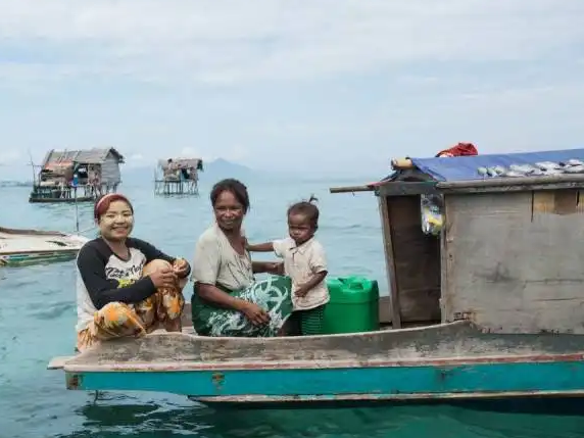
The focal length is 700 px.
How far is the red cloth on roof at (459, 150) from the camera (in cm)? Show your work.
Endpoints: (435, 155), (478, 152)
Real span ≈ 37.0 cm
Span in pixels = √((478 − 435)² + (155 − 152)²) = 43 px
Distance from the camera = focal length × real span ÷ span in pixels = 700 × 37.0 ÷ 43 = 602.3 cm
